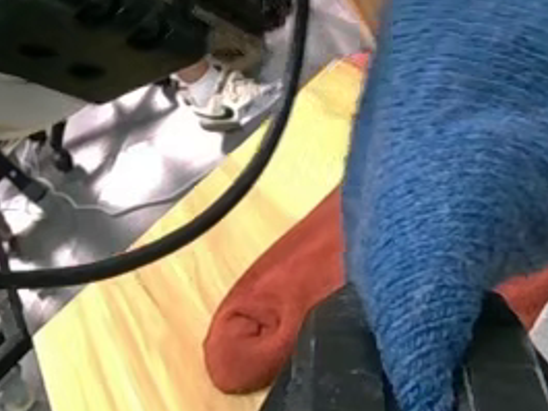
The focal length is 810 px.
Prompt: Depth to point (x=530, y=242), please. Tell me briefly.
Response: About 3.1 inches from the camera.

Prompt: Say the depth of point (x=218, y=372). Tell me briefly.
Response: Around 18.4 inches.

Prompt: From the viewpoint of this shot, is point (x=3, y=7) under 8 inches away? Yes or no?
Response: Yes

